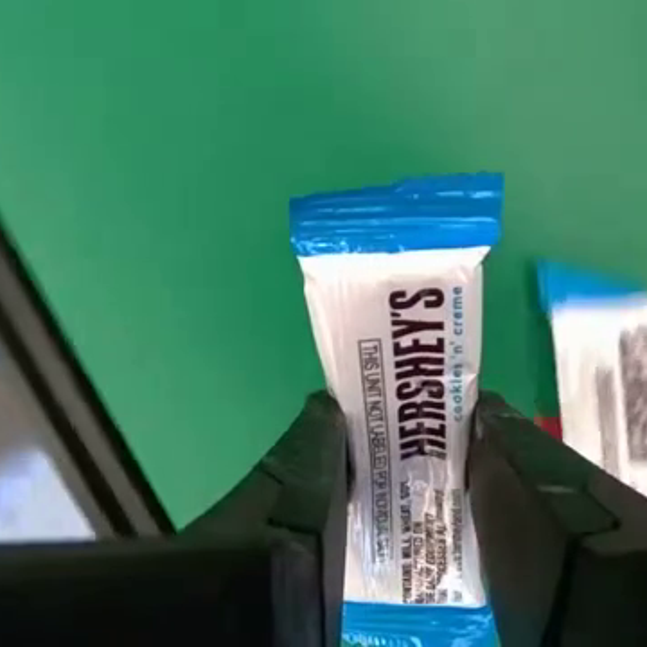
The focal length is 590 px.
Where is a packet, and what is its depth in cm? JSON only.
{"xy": [390, 241], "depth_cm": 8.9}
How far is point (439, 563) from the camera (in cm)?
10.0
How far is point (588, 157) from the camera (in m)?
0.14
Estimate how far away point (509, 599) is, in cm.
8.3
